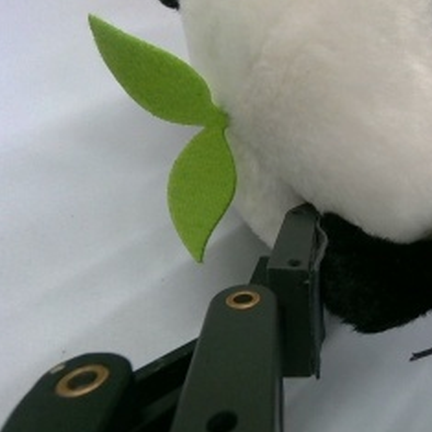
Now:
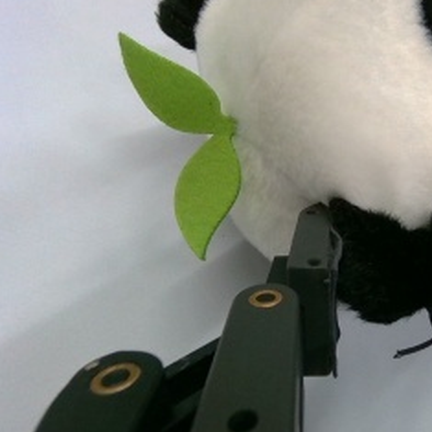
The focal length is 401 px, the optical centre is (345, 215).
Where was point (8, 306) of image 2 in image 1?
[77, 189]
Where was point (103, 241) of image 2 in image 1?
[152, 144]
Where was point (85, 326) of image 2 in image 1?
[142, 207]
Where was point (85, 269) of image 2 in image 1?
[138, 164]
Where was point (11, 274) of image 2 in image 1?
[78, 166]
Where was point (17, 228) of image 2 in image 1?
[79, 133]
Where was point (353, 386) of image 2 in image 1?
hidden
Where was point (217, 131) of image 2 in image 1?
moved
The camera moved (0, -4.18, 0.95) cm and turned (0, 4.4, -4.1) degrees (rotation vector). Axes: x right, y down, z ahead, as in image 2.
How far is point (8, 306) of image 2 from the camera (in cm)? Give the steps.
Match in image 1: (77, 189)
Lens distortion: too large to triangulate
Depth by eye ≈ 11.5 cm
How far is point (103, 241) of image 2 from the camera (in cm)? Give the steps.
Match in image 1: (152, 144)
Lens distortion: small
Corrected for the turn = (152, 144) rotated by (0, -4.4, 4.1) degrees = (118, 126)
Shift in y = 126 - 241 = -115 px
Pixels from centre = 126 - 215 = -89 px
Depth = (focal length * move down - pixels from centre * move ahead) / shift = (401 * (-4.18) - (-89) * 0.95) / (-115) = (-1676.18 - (-84.55)) / (-115) = -1591.63 / (-115) = 13.8 cm
